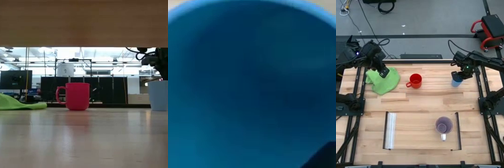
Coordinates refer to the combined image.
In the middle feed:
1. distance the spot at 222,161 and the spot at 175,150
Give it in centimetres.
2.0 centimetres.
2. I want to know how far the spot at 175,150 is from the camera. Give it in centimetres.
11.5 centimetres.
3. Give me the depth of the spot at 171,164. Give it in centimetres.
11.1 centimetres.
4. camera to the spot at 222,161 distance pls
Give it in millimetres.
128 millimetres.
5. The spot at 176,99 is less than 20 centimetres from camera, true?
Yes.
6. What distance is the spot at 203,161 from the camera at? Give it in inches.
4.8 inches.
